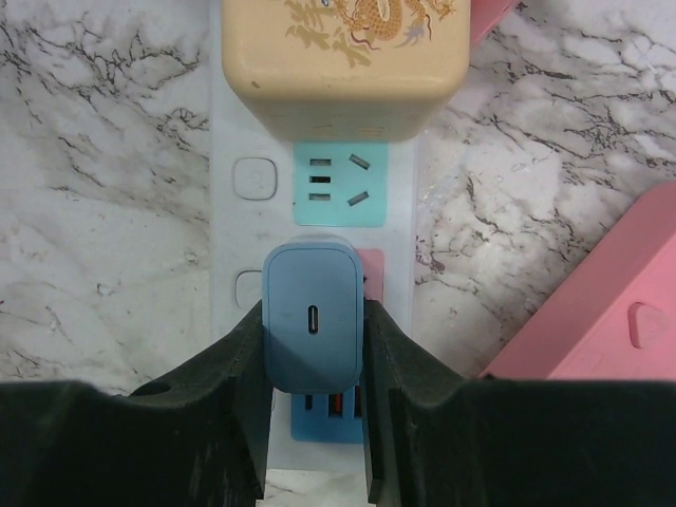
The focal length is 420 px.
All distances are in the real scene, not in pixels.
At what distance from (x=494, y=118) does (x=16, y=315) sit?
237 mm

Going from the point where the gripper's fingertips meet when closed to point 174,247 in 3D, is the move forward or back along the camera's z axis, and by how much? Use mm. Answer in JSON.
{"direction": "forward", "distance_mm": 38}

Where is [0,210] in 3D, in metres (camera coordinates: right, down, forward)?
(-0.158, -0.021, 0.190)

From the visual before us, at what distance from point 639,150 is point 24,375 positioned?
0.978 feet

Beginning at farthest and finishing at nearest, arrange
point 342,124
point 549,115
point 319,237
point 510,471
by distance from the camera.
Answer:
point 549,115, point 319,237, point 342,124, point 510,471

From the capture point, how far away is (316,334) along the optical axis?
121 millimetres

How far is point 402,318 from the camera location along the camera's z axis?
0.157 m

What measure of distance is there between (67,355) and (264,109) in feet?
0.547

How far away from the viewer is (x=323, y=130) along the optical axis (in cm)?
12.6

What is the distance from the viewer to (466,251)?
0.594 ft

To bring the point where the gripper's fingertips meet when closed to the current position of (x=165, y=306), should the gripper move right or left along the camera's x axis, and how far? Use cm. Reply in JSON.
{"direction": "left", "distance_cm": 7.5}

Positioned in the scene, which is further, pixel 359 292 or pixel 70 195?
pixel 70 195

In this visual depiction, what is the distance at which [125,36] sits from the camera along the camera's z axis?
0.590 feet

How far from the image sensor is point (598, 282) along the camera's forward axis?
15.2 cm

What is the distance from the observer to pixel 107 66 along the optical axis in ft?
0.595

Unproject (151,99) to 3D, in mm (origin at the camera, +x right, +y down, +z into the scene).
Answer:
(-84, -69, 182)

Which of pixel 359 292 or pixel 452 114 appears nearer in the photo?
pixel 359 292

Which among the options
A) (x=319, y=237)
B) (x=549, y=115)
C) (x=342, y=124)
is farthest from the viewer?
(x=549, y=115)

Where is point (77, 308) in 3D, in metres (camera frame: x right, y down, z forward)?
(-0.124, 0.025, 0.193)

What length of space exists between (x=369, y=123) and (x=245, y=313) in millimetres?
85

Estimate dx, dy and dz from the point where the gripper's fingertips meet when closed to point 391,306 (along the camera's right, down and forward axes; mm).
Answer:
(25, -1, 7)

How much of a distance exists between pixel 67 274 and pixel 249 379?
0.145 metres

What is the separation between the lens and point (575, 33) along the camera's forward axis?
0.170 m

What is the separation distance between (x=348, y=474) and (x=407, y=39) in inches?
7.19

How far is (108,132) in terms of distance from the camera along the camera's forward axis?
0.184 meters

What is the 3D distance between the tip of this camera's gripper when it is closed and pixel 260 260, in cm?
3.1
